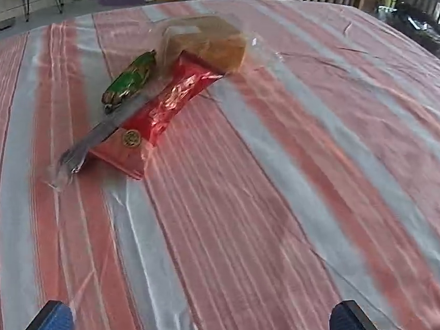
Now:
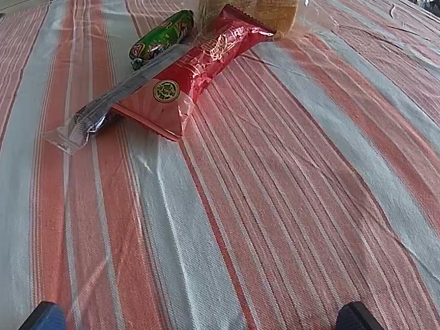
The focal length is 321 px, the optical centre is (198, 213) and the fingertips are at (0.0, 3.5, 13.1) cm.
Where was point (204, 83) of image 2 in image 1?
[162, 128]
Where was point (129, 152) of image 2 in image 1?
[104, 188]
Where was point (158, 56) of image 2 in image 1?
[125, 102]
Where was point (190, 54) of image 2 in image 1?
[150, 105]
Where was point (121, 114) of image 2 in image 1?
[96, 157]
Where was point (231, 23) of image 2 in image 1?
[184, 72]
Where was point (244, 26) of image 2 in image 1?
[196, 73]
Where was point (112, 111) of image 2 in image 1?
[89, 154]
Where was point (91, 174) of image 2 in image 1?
[76, 206]
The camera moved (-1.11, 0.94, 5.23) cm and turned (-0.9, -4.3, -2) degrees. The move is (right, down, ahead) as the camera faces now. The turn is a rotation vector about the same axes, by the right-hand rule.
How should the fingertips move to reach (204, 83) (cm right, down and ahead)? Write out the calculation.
Match in image 1: (162, 128)
Lens distortion: too large to triangulate
Depth by eye: about 17.6 cm
Right of the camera: about 0.4 cm
Down from the camera: about -7.6 cm
From the fingertips = (right, down, depth) - fingertips = (0.4, -7.6, 17.6) - (0.0, 3.5, 13.1) = (0.4, -11.1, 4.5) cm
Would closing now pinch that exact spot? no
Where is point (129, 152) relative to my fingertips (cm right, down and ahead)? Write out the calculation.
Match in image 1: (104, 188)
Lens distortion: small
Without the rotation = (104, 188) rotated by (0.9, 4.3, 2) degrees = (131, 181)
Disparity in y = 181 - 152 = 29 px
Pixels from centre = 181 - 213 = -32 px
Depth = (focal length * move down - pixels from centre * move ahead) / disparity = (321 * 0.94 - (-32) * 5.23) / 29 = (301.74 - (-167.36)) / 29 = 469.1 / 29 = 16.2 cm
Right of the camera: about -3.6 cm
Down from the camera: about -3.2 cm
From the fingertips = (right, down, depth) - fingertips = (-3.6, -3.2, 16.2) - (0.0, 3.5, 13.1) = (-3.6, -6.7, 3.1) cm
Would closing now pinch that exact spot? no
